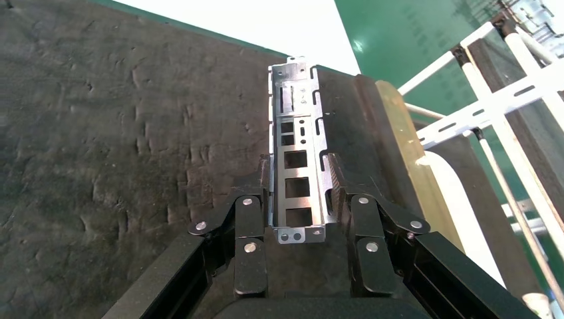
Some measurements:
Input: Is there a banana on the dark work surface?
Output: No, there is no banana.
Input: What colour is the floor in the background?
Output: The floor is green.
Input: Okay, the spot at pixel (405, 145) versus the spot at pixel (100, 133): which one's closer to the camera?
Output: spot at pixel (100, 133)
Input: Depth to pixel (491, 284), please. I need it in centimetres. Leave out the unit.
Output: 8.1
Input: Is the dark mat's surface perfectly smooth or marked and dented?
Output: The dark mat's surface is marked and dented.
